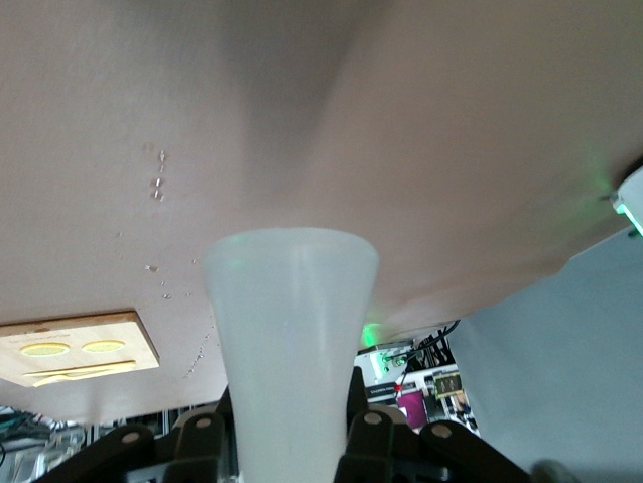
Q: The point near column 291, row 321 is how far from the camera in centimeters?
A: 12.6 centimeters or so.
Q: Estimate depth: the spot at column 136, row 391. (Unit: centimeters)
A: Close to 113.4 centimeters.
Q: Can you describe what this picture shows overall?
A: A translucent whitish, cup-like object stands between the black fingers of a gripper, above a pale surface with some clear droplets on it. A light wooden board with two yellow ovals and yellow stick-like shapes lies to the left. Cluttered equipment, cables and green lights are visible in the background, beside a plain grey-blue area on the right.
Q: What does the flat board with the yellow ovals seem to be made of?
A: It seems to be made of light-coloured wood.
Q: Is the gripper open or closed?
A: Partly open, around the whitish object
